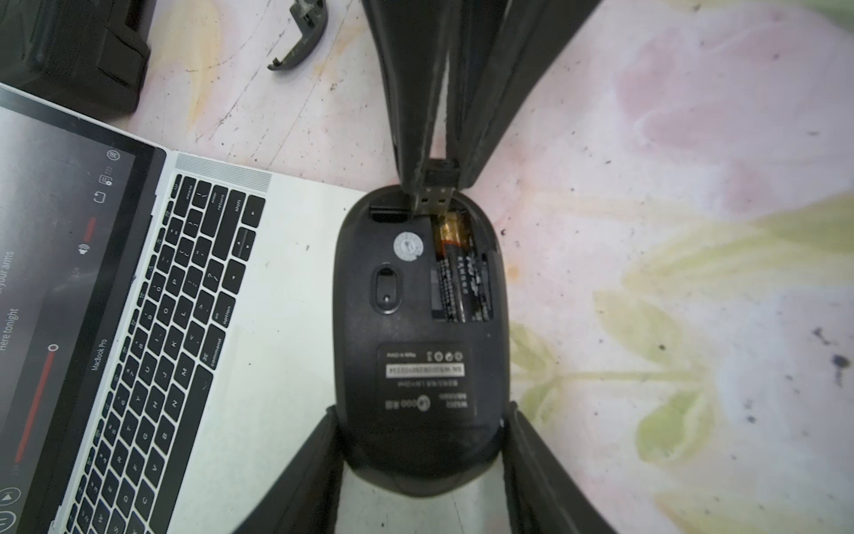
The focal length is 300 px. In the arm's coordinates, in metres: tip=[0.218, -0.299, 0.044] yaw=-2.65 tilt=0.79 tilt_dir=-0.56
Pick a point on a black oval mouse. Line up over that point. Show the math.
Black oval mouse: at (419, 292)
Spot straight below the gripper: (421, 429)
Gap right in the image ≈ 0.004 m
Gap up in the image ≈ 0.040 m
Image right, in the arm's axes = (cos(yaw), sin(yaw)) = (cos(-2.65), sin(-2.65)) = (-0.882, -0.472)
Image up, in the arm's axes = (-sin(yaw), cos(yaw)) = (0.472, -0.882)
Move = gap right × image right + gap up × image up = 0.004 × (-0.882, -0.472) + 0.040 × (0.472, -0.882) = (0.015, -0.037) m
Goal = tip + move = (0.218, -0.299) + (0.015, -0.037) = (0.233, -0.336) m
Distance to move = √(0.015² + (-0.037)²) = 0.040 m
Lined up before the move (within 0.02 m)? 0.040 ≥ 0.02, so no
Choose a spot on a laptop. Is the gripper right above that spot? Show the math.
Laptop: at (167, 388)
Spot straight below the gripper: (421, 429)
Gap right in the image ≈ -0.184 m
Gap up in the image ≈ -0.006 m (as if seen from straight overhead; perspective puts the point's pixel above the landing spot)
Image right, in the arm's axes = (cos(yaw), sin(yaw)) = (cos(-2.65), sin(-2.65)) = (-0.882, -0.472)
Image up, in the arm's axes = (-sin(yaw), cos(yaw)) = (0.472, -0.882)
Move = gap right × image right + gap up × image up = -0.184 × (-0.882, -0.472) + (-0.006) × (0.472, -0.882) = (0.159, 0.092) m
Goal = tip + move = (0.218, -0.299) + (0.159, 0.092) = (0.377, -0.207) m
Distance to move = √(0.159² + 0.092²) = 0.184 m
Lined up (within 0.02 m)? 0.184 ≥ 0.02, so no
